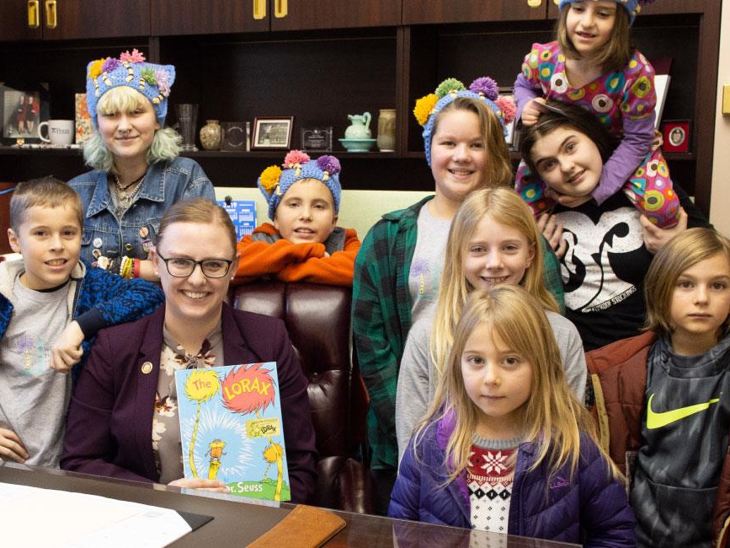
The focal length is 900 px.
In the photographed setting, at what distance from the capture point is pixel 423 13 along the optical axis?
129 inches

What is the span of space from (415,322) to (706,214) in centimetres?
137

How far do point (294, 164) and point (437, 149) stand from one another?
974mm

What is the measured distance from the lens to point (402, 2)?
332cm

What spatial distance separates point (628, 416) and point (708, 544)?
0.29 m

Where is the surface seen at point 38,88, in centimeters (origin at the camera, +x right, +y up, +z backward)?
(-149, 84, -409)

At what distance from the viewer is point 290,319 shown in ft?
7.15

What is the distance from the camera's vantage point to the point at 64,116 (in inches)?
165

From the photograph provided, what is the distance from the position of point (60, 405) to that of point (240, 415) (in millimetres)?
499

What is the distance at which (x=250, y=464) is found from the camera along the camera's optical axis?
5.34ft

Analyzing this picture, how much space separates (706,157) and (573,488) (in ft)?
5.66

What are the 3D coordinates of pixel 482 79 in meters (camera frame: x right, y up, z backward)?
(0.31, 0.52, -2.41)

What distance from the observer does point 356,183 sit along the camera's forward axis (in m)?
3.79

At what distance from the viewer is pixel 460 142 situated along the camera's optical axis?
2.10m

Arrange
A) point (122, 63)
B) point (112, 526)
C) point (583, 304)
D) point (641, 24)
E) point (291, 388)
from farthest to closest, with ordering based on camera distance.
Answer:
1. point (641, 24)
2. point (122, 63)
3. point (583, 304)
4. point (291, 388)
5. point (112, 526)

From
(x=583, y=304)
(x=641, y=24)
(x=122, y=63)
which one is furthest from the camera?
(x=641, y=24)

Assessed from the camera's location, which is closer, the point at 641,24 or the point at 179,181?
the point at 179,181

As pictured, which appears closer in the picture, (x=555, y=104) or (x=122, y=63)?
(x=555, y=104)

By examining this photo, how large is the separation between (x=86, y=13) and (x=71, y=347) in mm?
2364

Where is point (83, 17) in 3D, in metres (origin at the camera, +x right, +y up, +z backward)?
(-1.18, 1.07, -3.76)

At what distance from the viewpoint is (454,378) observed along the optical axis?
64.2 inches

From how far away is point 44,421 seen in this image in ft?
6.21

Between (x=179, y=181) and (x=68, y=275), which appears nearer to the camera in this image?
(x=68, y=275)
